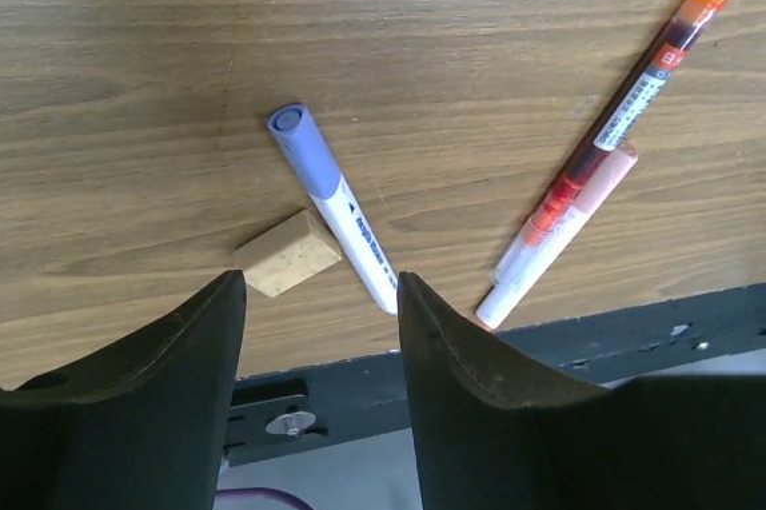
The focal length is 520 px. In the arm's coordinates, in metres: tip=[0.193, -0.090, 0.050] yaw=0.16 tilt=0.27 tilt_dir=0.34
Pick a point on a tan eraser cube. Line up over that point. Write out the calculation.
Tan eraser cube: at (299, 248)
Spot straight below the gripper: (291, 187)
Error right in the image ~ -0.001 m
Error up in the image ~ -0.018 m
Image right, in the arm's axes = (cos(yaw), sin(yaw)) = (cos(0.16), sin(0.16)) = (0.987, 0.159)
Image up, in the arm's axes = (-sin(yaw), cos(yaw)) = (-0.159, 0.987)
Move = error right * image right + error up * image up = -0.001 * (0.987, 0.159) + (-0.018) * (-0.159, 0.987) = (0.002, -0.018) m
Goal = tip + move = (0.193, -0.090) + (0.002, -0.018) = (0.195, -0.108) m
Length of the move = sqrt(0.002**2 + (-0.018)**2) = 0.018 m
Lined up to begin with (within 0.02 m)? 0.018 < 0.02, so yes
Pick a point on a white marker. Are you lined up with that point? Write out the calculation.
White marker: at (292, 126)
Spot straight below the gripper: (291, 187)
Error right in the image ~ 0.001 m
Error up in the image ~ 0.032 m
Image right, in the arm's axes = (cos(yaw), sin(yaw)) = (cos(0.16), sin(0.16)) = (0.987, 0.159)
Image up, in the arm's axes = (-sin(yaw), cos(yaw)) = (-0.159, 0.987)
Move = error right * image right + error up * image up = 0.001 * (0.987, 0.159) + 0.032 * (-0.159, 0.987) = (-0.004, 0.032) m
Goal = tip + move = (0.193, -0.090) + (-0.004, 0.032) = (0.189, -0.058) m
Length of the move = sqrt((-0.004)**2 + 0.032**2) = 0.032 m
Lined up (within 0.02 m)? 0.032 >= 0.02, so no
